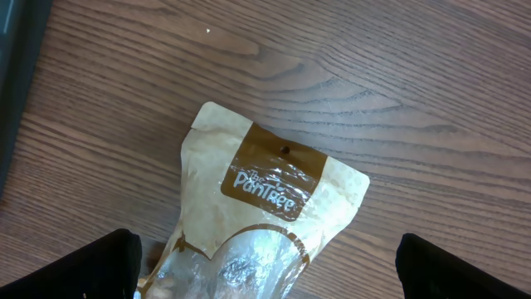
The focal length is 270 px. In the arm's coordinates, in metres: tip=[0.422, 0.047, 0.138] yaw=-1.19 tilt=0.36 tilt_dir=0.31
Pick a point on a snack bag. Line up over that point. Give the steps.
Snack bag: pixel (265, 208)
Going straight down, the gripper lands at: (261, 178)
Offset right in the picture ≈ 0.004 m
Offset up in the picture ≈ -0.025 m
Picture right, in the arm's axes = (cos(yaw), sin(yaw)) = (cos(-1.19), sin(-1.19)) = (0.372, -0.928)
Picture up, in the arm's axes = (-sin(yaw), cos(yaw)) = (0.928, 0.372)
Move = offset right · picture right + offset up · picture up = 0.004 · (0.372, -0.928) + (-0.025) · (0.928, 0.372) = (-0.022, -0.013) m
Target = tip + move = (0.422, 0.047) + (-0.022, -0.013) = (0.400, 0.034) m
Distance to move = √((-0.022)² + (-0.013)²) = 0.026 m
Lined up before moving (within 0.02 m)? 0.026 ≥ 0.02, so no
